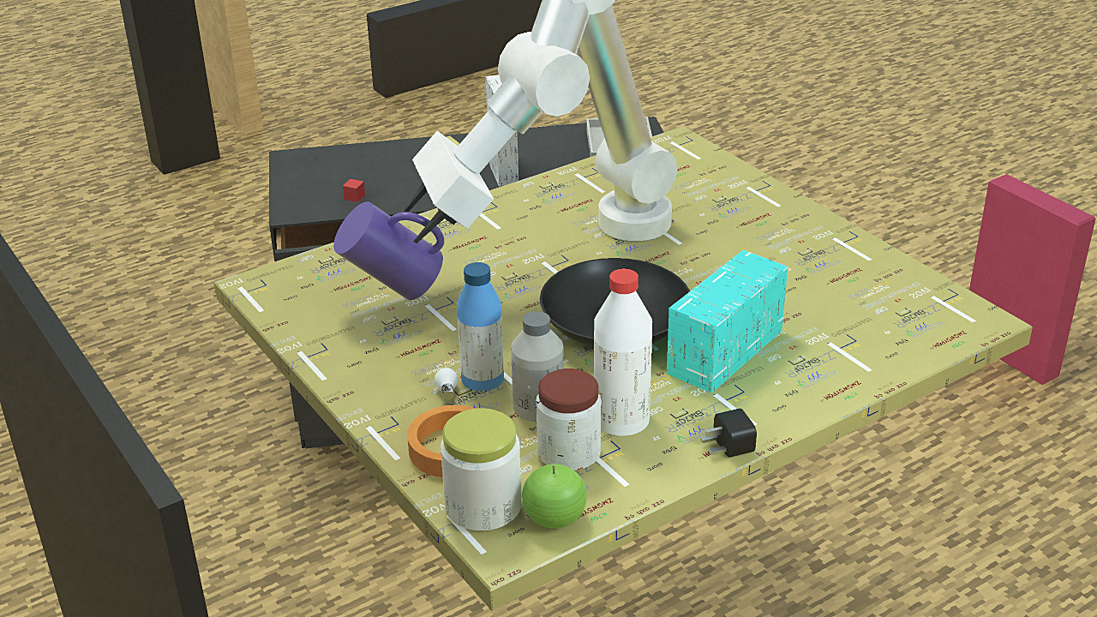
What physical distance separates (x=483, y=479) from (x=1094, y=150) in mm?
2915

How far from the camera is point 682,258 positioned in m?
1.857

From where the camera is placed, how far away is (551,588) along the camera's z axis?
242.9cm

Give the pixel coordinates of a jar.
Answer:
[568,419]

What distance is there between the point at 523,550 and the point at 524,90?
1.817ft

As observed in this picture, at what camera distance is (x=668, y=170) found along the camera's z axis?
1.861m

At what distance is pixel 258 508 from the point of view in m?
2.615

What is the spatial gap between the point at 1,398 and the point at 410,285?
0.524m

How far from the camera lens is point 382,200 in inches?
100.43

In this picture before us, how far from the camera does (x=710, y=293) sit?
63.38 inches

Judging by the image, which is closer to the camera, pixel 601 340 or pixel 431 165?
pixel 601 340

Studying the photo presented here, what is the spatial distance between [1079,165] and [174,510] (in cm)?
317.6

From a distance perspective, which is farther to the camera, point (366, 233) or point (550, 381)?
point (366, 233)

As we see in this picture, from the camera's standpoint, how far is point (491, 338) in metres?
1.582

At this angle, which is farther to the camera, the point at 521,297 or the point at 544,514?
the point at 521,297

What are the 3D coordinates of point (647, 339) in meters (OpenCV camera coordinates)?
(0.106, 0.034, 1.489)

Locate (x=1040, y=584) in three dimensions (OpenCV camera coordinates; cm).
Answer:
(85.7, 48.1, 241.7)

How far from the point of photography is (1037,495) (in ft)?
8.563
